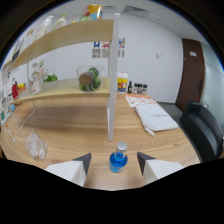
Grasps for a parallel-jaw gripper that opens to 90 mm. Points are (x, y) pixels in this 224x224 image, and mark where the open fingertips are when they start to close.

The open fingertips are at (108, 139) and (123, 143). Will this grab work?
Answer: No

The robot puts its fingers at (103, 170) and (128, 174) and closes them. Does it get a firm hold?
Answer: No

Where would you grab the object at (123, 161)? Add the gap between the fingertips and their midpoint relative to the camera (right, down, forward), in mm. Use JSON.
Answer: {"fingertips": [[108, 153], [130, 156]], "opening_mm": 43, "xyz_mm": [15, 83, 155]}

